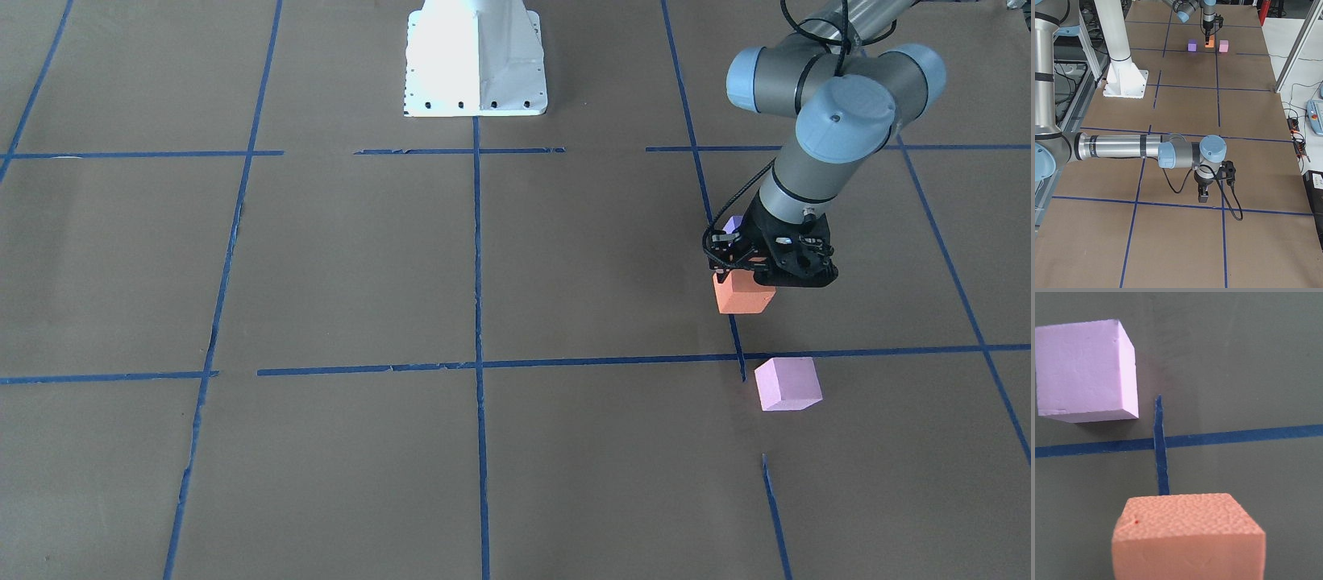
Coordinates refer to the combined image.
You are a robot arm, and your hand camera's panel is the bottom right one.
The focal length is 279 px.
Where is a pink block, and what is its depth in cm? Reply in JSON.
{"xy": [1087, 370], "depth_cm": 18.8}
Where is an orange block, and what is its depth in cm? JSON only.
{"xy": [1189, 534], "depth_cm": 10.0}
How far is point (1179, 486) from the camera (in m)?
0.24
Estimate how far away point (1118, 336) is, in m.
0.19
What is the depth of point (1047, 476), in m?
0.25
